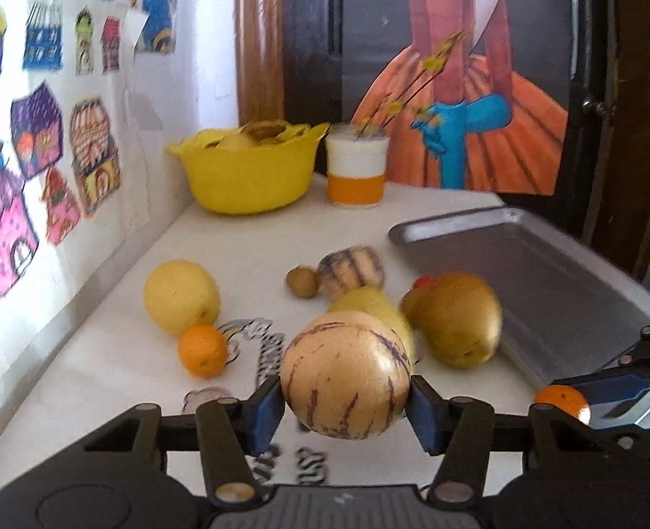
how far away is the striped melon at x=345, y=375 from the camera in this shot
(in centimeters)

11.9 cm

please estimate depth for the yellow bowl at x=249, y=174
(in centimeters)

41.5 cm

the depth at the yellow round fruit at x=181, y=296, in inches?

9.3 in

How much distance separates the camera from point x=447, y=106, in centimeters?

76.1 cm

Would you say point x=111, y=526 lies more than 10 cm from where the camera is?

no

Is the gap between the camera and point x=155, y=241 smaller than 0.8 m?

yes

